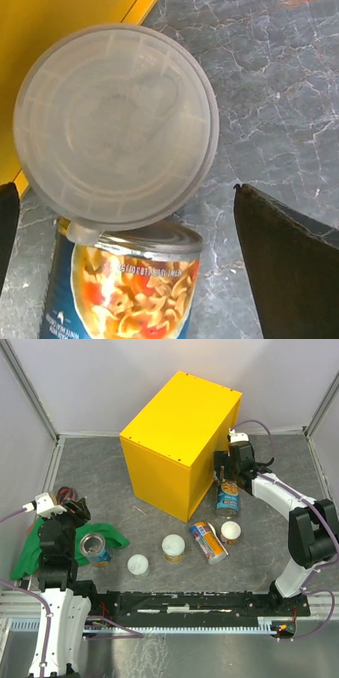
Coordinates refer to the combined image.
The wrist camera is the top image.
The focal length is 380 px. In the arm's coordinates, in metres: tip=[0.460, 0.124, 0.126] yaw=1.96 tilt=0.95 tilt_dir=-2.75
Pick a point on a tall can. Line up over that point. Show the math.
Tall can: pixel (115, 126)
Going straight down, the gripper lands at: (124, 196)
Offset right in the image ≈ -0.002 m
Offset up in the image ≈ 0.024 m
Image right, in the arm's axes = (cos(yaw), sin(yaw)) = (cos(1.96), sin(1.96)) = (-0.379, 0.925)
Image up, in the arm's axes = (-sin(yaw), cos(yaw)) = (-0.925, -0.379)
Move = offset right * image right + offset up * image up = -0.002 * (-0.379, 0.925) + 0.024 * (-0.925, -0.379) = (-0.021, -0.011) m
Goal = tip + move = (0.460, 0.124) + (-0.021, -0.011) = (0.439, 0.113) m
Distance to move = sqrt((-0.021)^2 + (-0.011)^2) = 0.024 m
Already lined up (within 0.02 m)? 0.024 >= 0.02, so no
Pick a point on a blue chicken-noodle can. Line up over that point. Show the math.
Blue chicken-noodle can: pixel (121, 308)
Going straight down, the gripper lands at: (124, 196)
Offset right in the image ≈ -0.001 m
Offset up in the image ≈ -0.053 m
Image right, in the arm's axes = (cos(yaw), sin(yaw)) = (cos(1.96), sin(1.96)) = (-0.379, 0.925)
Image up, in the arm's axes = (-sin(yaw), cos(yaw)) = (-0.925, -0.379)
Move = offset right * image right + offset up * image up = -0.001 * (-0.379, 0.925) + (-0.053) * (-0.925, -0.379) = (0.049, 0.019) m
Goal = tip + move = (0.460, 0.124) + (0.049, 0.019) = (0.509, 0.143) m
Distance to move = sqrt(0.049^2 + 0.019^2) = 0.053 m
Already lined up (within 0.02 m)? 0.053 >= 0.02, so no
